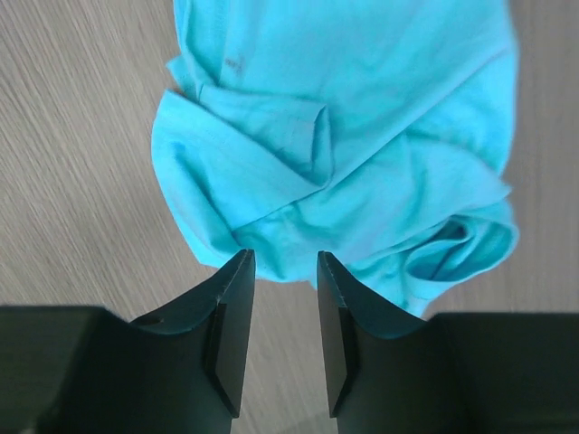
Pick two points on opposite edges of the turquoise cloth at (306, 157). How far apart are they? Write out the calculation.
Physical span ≈ 23.3 cm
Endpoints: (153, 157), (507, 157)
Apparent span = 507 − 153 = 354 px
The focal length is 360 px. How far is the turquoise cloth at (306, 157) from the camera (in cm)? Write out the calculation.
Depth = focal length × physical span / apparent span = 360 × 23.3 / 354 = 23.7 cm
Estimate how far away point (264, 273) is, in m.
0.241
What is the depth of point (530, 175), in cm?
27.6
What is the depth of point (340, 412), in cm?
9.0
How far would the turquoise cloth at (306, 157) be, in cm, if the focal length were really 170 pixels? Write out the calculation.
Depth = focal length × physical span / apparent span = 170 × 23.3 / 354 = 11.2 cm
